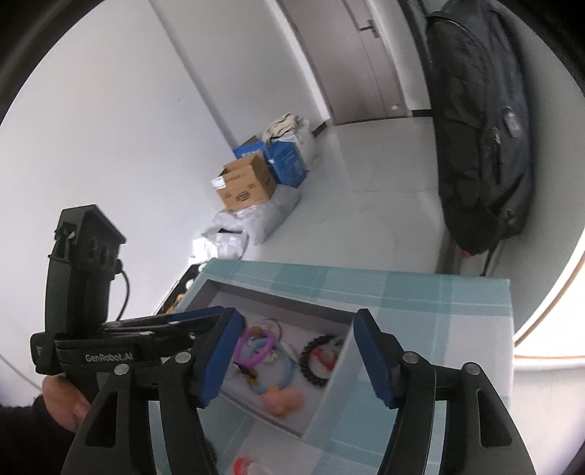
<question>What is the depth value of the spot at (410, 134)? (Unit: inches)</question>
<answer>Maybe 55.9 inches.</answer>
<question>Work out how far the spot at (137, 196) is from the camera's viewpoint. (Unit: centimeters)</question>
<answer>About 80.7 centimeters from the camera.</answer>
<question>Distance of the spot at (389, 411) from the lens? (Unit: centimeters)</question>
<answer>I'd estimate 13.4 centimeters.</answer>
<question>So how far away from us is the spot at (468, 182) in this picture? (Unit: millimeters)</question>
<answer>Roughly 253 millimeters.</answer>
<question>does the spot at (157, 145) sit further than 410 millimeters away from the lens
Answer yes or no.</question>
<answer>Yes</answer>
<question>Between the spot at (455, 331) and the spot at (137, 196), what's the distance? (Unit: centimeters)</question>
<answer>About 113.0 centimeters apart.</answer>
